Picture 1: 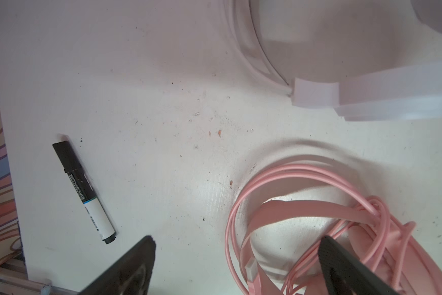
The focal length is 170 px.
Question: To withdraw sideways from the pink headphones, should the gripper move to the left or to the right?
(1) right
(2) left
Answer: (2) left

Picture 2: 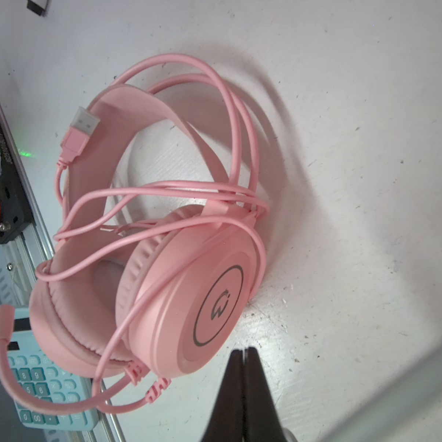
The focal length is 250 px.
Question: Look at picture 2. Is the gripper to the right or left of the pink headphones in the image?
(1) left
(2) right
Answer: (2) right

